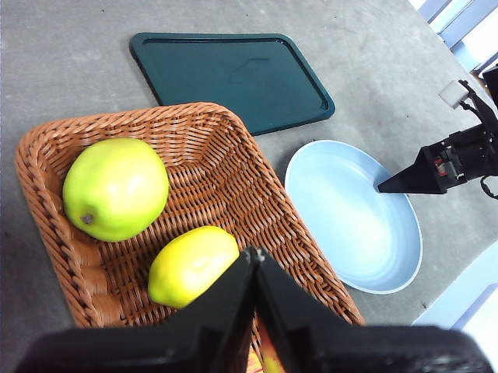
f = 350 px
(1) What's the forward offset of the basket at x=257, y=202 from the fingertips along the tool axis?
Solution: around 201 mm
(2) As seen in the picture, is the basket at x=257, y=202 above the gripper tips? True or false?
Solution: true
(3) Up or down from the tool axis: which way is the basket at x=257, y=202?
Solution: down
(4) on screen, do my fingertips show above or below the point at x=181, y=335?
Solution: above
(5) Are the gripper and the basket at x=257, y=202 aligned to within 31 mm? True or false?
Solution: false
